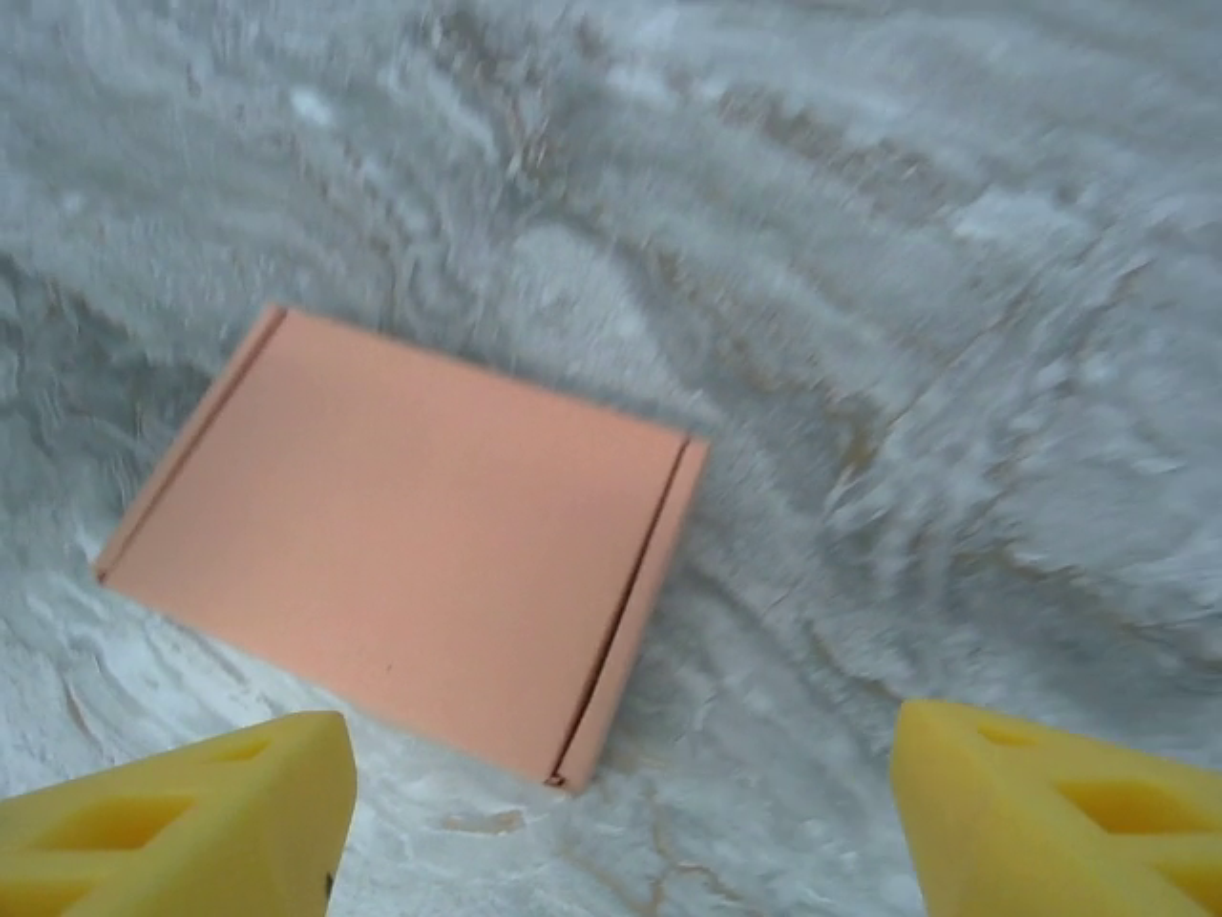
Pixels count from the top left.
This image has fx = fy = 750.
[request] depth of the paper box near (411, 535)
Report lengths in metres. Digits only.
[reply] 0.210
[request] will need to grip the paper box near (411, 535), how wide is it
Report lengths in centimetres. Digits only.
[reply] 10.2
